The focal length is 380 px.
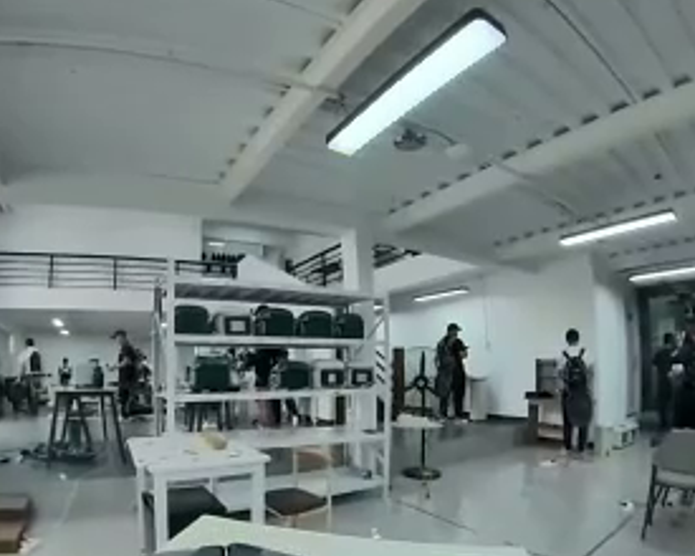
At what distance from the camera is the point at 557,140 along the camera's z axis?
3.053 m

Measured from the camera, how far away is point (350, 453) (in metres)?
3.513

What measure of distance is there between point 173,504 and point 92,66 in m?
2.458

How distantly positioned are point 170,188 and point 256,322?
4.627 feet

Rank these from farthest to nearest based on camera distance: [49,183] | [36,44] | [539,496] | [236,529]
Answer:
[539,496] > [49,183] > [36,44] > [236,529]

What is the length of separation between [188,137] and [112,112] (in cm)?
58.8

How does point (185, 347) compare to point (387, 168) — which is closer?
point (185, 347)

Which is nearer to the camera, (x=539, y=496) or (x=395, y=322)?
(x=539, y=496)

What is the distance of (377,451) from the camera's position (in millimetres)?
3400

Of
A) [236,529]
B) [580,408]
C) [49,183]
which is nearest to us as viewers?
[236,529]

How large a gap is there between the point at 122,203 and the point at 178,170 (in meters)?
0.546

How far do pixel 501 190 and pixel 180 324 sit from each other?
2.986 meters

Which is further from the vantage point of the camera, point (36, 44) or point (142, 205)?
point (142, 205)

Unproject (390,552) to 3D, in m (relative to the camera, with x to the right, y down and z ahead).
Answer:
(0.066, 0.302, 0.371)

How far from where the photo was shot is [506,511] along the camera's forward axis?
279.4cm

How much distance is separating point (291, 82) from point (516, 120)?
170.9cm

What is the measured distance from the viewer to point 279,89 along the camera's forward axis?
2.338 meters

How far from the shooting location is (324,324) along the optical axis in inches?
125.97

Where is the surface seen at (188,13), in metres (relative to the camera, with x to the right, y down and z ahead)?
(-0.682, -1.338, 1.636)

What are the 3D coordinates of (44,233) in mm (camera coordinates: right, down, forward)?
(-3316, -655, 3423)

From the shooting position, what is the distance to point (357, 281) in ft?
12.940

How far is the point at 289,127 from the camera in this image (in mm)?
2446

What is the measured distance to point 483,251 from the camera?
5183 millimetres
